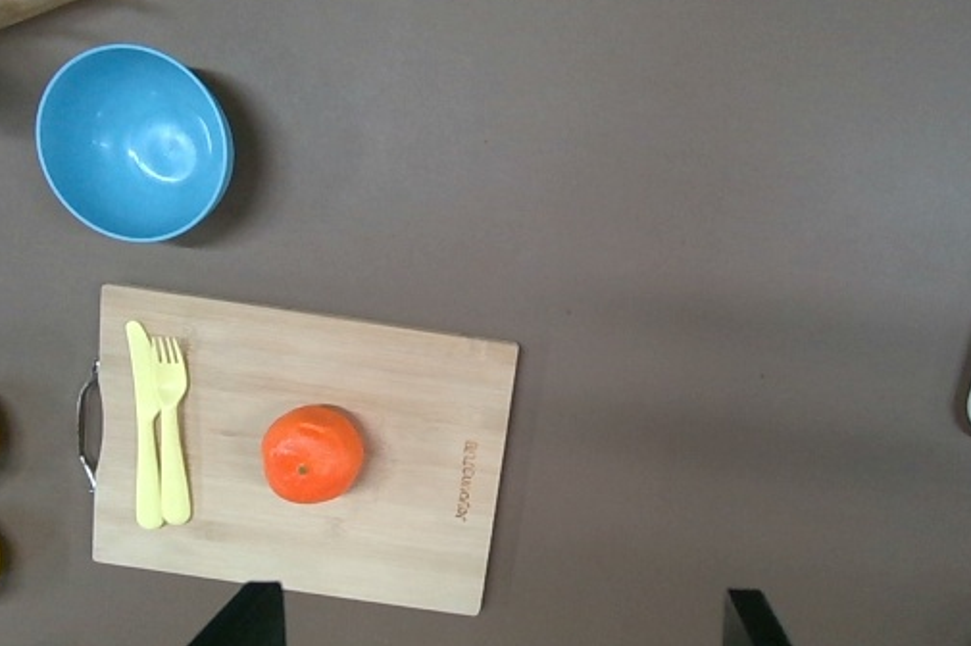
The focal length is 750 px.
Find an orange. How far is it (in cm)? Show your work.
Pixel: (312, 450)
Opposite edges: (262, 453), (364, 453)
Apparent span = 364 - 262 = 102 px
Actual span: about 7.4 cm
Depth = focal length * actual span / apparent span = 750 * 7.4 / 102 = 54.4 cm
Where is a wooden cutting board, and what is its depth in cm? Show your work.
Pixel: (402, 541)
Opposite edges: (104, 423), (498, 480)
Apparent span = sqrt((498 - 104)^2 + (480 - 423)^2) = 398 px
Actual span: about 32.3 cm
Depth = focal length * actual span / apparent span = 750 * 32.3 / 398 = 60.9 cm
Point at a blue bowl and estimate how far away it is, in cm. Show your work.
Pixel: (133, 137)
Opposite edges: (67, 208), (196, 78)
Apparent span = sqrt((196 - 67)^2 + (208 - 78)^2) = 183 px
Actual span: about 13.1 cm
Depth = focal length * actual span / apparent span = 750 * 13.1 / 183 = 53.7 cm
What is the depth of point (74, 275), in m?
0.59
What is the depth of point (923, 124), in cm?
57.5
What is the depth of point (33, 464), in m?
0.62
